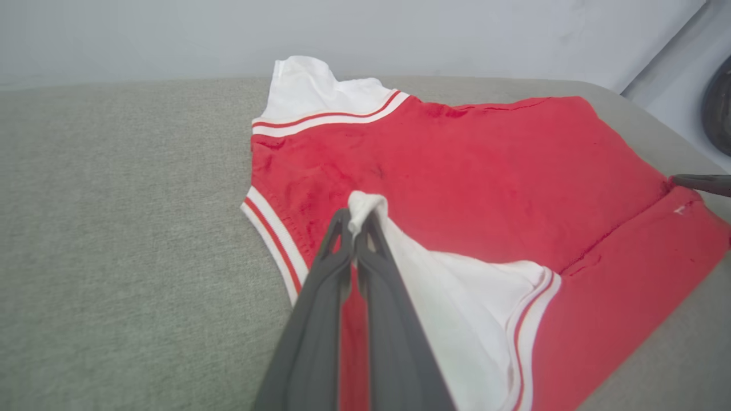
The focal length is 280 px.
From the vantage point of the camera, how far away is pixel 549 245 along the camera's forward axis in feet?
0.70

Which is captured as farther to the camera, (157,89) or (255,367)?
(157,89)

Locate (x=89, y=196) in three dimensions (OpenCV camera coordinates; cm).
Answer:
(-17.7, 0.1, 17.3)

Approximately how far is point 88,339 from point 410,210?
19.6cm

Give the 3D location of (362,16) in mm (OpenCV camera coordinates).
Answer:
(-3, -310, 480)

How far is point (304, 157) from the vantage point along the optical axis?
218 millimetres

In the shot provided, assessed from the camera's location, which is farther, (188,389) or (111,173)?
(111,173)

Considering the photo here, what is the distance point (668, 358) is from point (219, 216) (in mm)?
327

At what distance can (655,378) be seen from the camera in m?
0.17

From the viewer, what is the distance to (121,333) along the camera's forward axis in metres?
0.13

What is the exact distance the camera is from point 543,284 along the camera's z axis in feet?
0.58

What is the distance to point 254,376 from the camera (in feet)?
0.43

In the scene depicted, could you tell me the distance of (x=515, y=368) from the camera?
0.14 m

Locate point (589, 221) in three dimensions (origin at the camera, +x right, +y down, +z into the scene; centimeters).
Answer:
(19.9, 2.4, 24.0)

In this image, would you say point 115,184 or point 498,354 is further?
point 115,184

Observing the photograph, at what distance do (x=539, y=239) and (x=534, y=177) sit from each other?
0.250ft

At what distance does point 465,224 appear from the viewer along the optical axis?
211 millimetres

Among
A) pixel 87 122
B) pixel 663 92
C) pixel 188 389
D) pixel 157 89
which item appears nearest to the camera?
pixel 188 389

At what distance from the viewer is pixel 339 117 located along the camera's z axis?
25.8cm

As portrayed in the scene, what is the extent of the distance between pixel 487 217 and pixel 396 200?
0.07 meters

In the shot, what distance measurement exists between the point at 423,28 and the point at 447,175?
16.80 inches

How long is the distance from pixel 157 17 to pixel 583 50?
975 mm

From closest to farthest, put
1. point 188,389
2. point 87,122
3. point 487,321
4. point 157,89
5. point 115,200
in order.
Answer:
point 188,389 → point 487,321 → point 115,200 → point 87,122 → point 157,89
